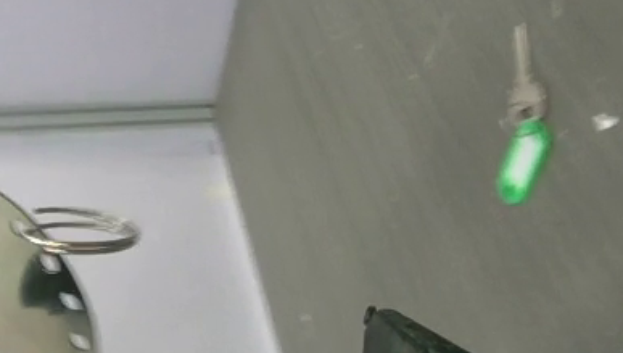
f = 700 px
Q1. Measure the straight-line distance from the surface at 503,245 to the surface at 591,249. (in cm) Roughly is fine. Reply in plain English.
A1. Close to 7 cm.

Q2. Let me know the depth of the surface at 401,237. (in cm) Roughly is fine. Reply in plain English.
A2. Close to 52 cm.

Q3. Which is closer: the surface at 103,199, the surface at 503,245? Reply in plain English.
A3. Going with the surface at 503,245.

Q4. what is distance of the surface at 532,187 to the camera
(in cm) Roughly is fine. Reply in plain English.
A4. Approximately 40 cm.

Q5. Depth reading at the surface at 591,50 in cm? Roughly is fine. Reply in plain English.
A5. I'd say 36 cm.

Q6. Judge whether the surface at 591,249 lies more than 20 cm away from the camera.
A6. Yes

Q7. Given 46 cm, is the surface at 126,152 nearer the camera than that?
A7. No

